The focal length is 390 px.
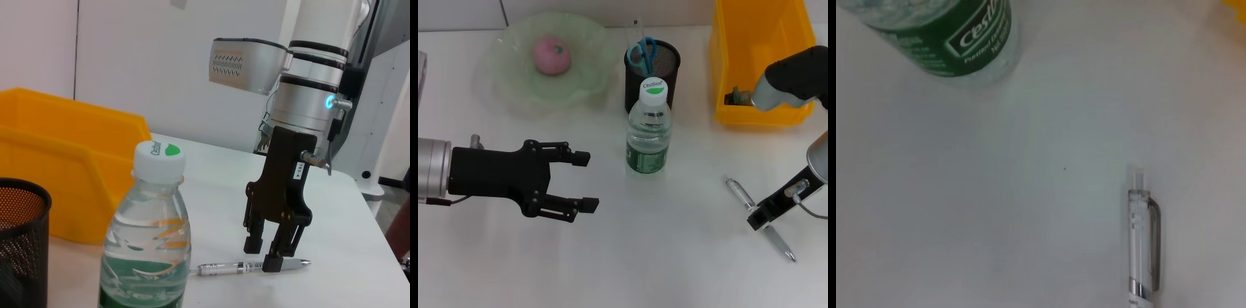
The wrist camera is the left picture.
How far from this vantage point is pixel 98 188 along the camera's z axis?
393 millimetres

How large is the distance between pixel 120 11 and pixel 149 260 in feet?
2.160

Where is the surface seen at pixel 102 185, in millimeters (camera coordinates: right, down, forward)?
(-98, 29, 390)

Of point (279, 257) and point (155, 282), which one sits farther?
point (279, 257)

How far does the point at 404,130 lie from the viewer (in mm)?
2749

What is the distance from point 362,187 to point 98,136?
1844 millimetres

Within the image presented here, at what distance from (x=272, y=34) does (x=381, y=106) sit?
135.8cm

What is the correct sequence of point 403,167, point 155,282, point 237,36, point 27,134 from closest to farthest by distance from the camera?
1. point 155,282
2. point 27,134
3. point 237,36
4. point 403,167

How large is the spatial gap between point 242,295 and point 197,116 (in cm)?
49.7

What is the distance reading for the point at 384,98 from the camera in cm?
188.6

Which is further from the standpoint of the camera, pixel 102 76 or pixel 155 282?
pixel 102 76

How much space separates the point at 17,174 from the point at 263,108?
0.528 meters

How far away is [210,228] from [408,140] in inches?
106.28

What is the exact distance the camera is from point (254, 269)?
1.418 ft

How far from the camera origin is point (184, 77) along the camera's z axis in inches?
31.91

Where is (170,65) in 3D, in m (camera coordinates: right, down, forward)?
(-0.063, -0.187, 0.806)

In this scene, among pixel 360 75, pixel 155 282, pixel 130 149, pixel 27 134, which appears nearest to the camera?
pixel 155 282

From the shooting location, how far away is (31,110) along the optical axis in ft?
1.733

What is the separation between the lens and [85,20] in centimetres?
79.8

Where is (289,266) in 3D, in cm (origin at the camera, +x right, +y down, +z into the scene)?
(10.1, 12.6, 44.8)

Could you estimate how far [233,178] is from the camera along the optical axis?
0.670m

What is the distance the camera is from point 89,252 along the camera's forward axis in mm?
421

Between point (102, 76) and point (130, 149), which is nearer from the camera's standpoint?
point (130, 149)
